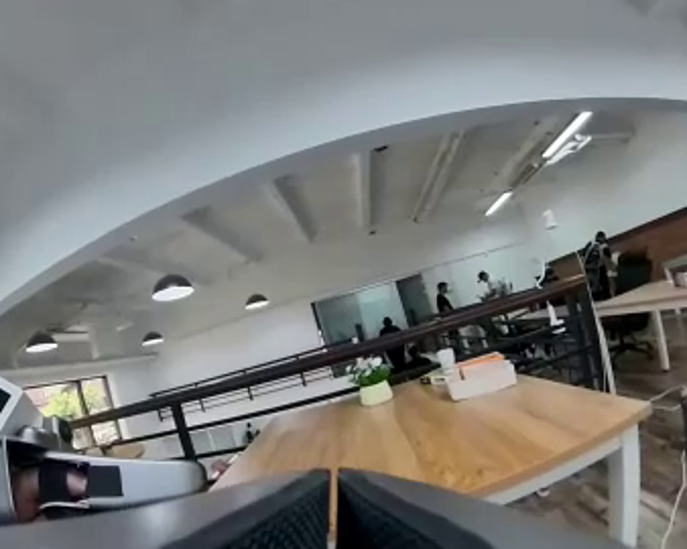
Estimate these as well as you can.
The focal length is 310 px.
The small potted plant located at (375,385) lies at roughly 1.18 metres from the camera.
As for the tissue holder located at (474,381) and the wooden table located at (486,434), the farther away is the tissue holder.
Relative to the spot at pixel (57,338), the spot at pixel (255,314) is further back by 3.81 metres.
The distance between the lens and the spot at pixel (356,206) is 6.78 metres.
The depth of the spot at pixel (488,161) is 5.56 metres.
